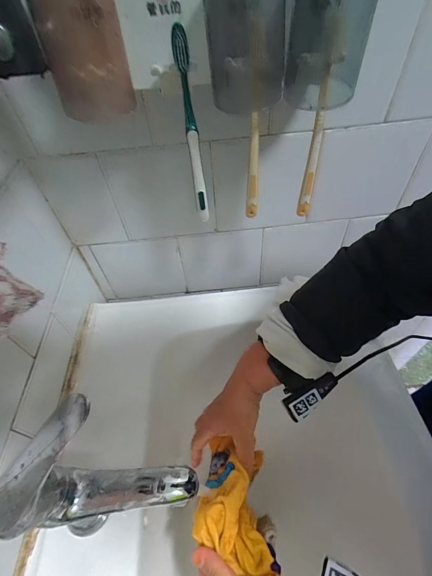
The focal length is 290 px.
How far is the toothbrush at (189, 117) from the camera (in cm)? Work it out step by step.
Opposite edges: (177, 22), (201, 217)
Actual size across the line of sight ≈ 19.8 cm
Size in the image = √((201 - 177)² + (217 - 22)²) = 196 px
Depth = focal length · actual size / size in the image = 290 · 19.8 / 196 = 29.3 cm
